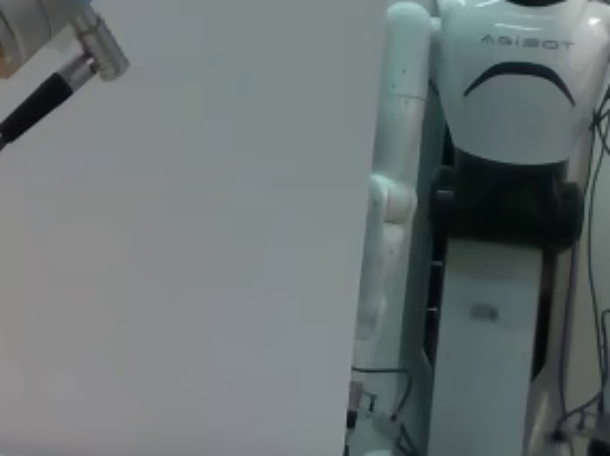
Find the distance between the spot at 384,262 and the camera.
around 2.29m

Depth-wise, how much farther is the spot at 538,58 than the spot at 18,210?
around 1.46m

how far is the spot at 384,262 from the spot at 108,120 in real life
around 1.55m

